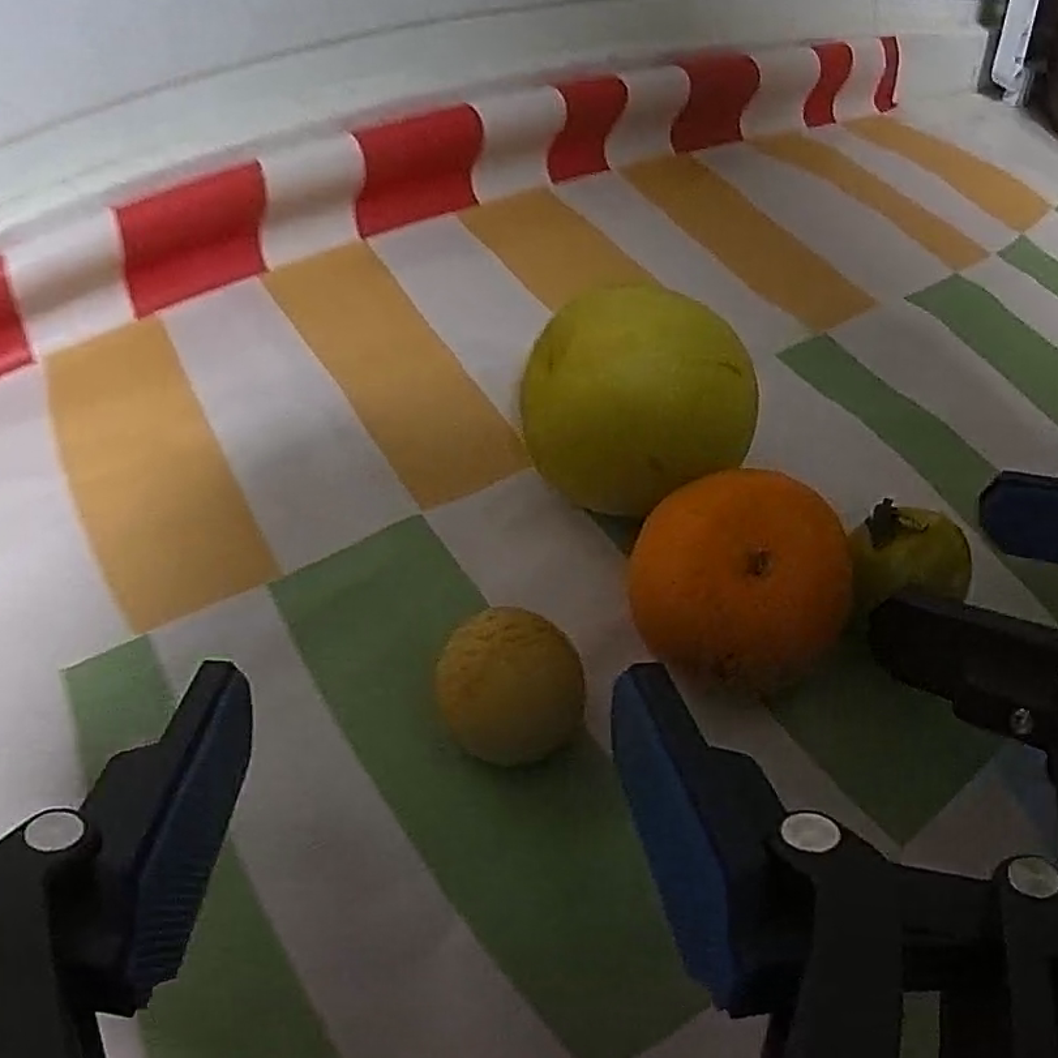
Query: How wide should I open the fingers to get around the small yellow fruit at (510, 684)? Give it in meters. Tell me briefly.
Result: 0.026 metres or so.
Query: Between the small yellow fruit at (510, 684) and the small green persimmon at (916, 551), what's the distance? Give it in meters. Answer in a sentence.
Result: I'd say 0.082 metres.
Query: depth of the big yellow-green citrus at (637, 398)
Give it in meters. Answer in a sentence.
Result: It's about 0.143 metres away.
